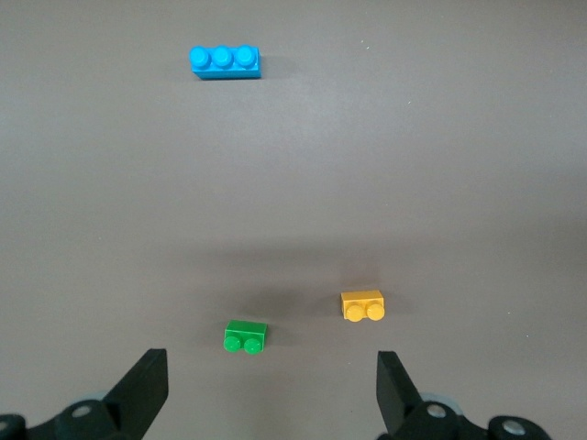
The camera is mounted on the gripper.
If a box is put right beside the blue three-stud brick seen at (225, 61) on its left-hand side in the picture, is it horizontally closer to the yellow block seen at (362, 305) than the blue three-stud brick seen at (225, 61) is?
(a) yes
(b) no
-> b
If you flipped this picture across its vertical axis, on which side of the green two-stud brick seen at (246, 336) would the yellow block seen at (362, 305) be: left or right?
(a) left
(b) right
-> a
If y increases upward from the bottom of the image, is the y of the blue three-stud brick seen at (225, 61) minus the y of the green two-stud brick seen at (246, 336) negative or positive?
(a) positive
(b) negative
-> a
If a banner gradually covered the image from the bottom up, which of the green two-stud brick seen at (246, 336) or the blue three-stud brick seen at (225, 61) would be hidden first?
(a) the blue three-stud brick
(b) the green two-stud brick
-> b
